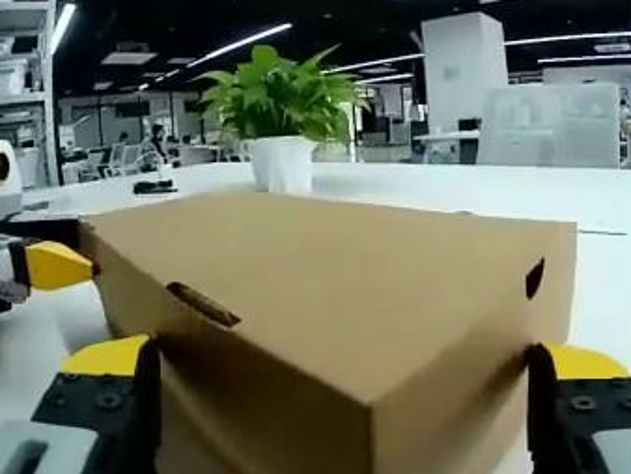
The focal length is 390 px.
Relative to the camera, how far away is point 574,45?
14.577 feet

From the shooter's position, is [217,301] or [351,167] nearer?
[217,301]

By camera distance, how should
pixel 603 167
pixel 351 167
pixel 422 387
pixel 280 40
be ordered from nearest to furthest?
pixel 422 387
pixel 603 167
pixel 351 167
pixel 280 40

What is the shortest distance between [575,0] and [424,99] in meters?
2.675

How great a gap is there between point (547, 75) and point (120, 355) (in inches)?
250.45

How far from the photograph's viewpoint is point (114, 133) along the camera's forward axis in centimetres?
537.9

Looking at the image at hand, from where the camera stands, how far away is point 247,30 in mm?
4948

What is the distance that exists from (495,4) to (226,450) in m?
5.680

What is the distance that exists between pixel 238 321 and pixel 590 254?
39.4 cm

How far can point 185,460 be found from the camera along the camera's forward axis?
15.1 centimetres

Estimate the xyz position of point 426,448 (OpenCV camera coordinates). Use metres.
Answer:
(0.025, 0.051, 0.081)

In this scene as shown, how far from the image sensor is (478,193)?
2.327 feet

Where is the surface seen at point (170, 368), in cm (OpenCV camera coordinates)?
(-5.3, 5.1, 13.5)

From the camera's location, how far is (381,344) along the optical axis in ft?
0.278

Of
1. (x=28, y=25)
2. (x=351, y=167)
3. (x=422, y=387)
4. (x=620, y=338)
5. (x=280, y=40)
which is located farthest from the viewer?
(x=280, y=40)

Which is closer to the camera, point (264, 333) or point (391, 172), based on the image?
point (264, 333)

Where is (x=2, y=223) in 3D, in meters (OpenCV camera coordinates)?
(-0.253, 0.002, 0.244)

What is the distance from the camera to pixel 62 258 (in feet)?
0.664

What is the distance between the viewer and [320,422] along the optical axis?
0.077 metres

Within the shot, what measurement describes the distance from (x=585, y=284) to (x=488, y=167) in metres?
0.836

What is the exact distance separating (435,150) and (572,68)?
303.6 centimetres

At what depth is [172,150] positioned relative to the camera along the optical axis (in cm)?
547.0

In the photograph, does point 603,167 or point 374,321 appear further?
point 603,167
